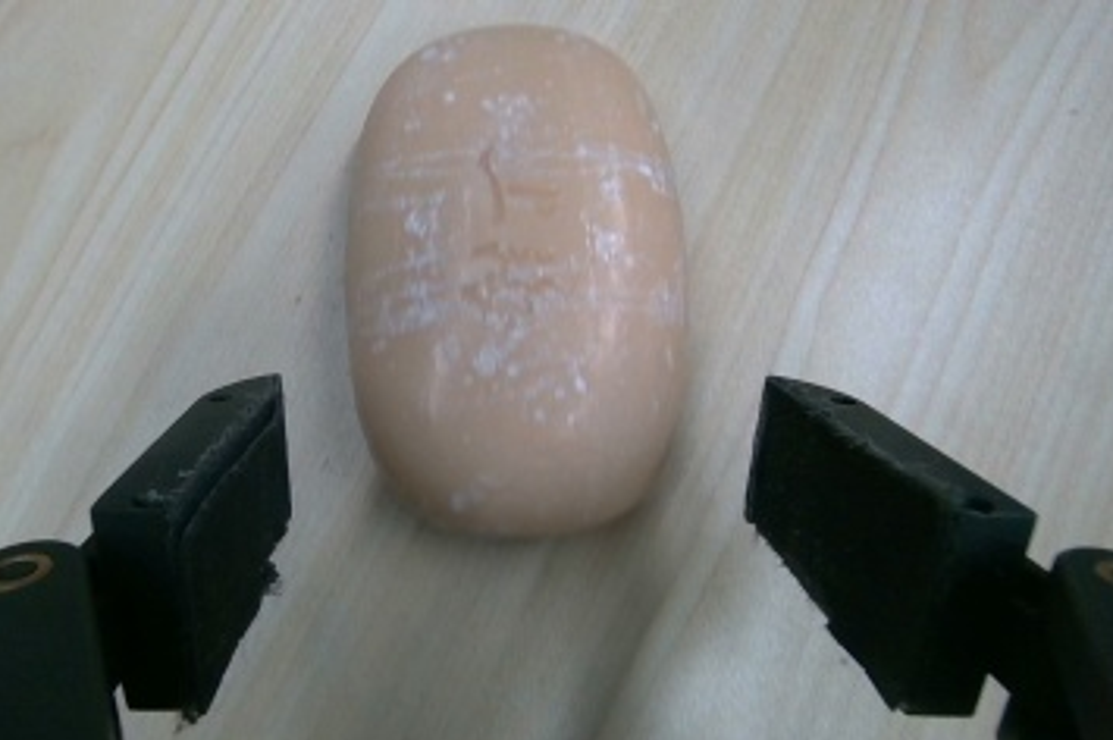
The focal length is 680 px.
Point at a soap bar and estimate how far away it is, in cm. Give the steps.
Location: (512, 243)
Opposite edges: (346, 280), (681, 280)
Size in the image = 681 - 346 = 335 px
True size: about 5.6 cm
Depth = focal length * true size / size in the image = 680 * 5.6 / 335 = 11.4 cm
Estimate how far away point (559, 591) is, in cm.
12.4
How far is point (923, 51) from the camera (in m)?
0.140
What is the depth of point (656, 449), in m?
0.109
